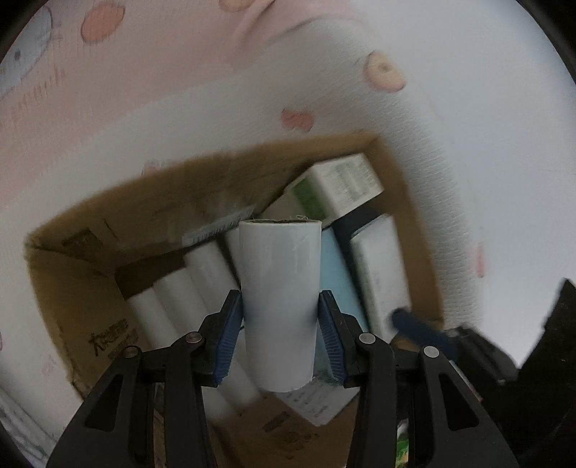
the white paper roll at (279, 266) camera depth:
0.102 metres.
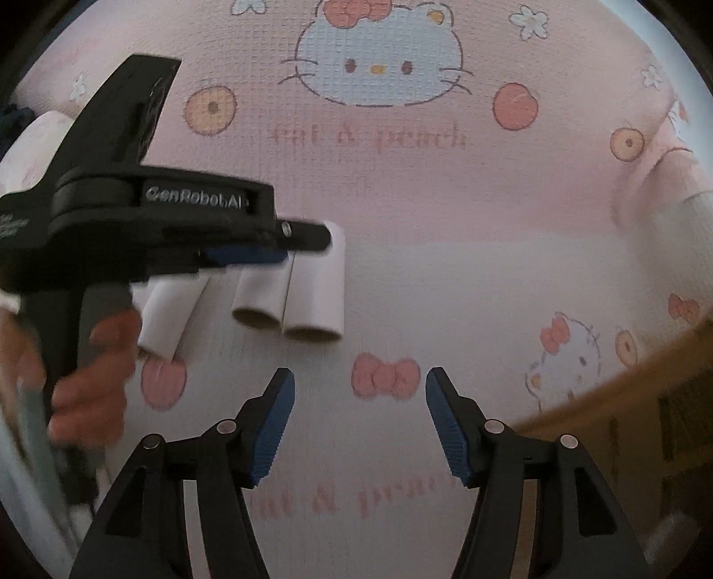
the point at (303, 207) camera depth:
0.321 metres.
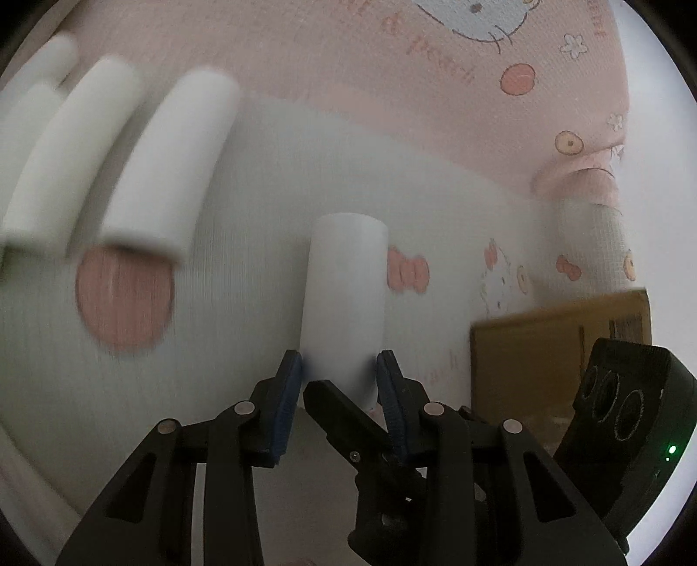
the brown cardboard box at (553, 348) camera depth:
0.179 metres.
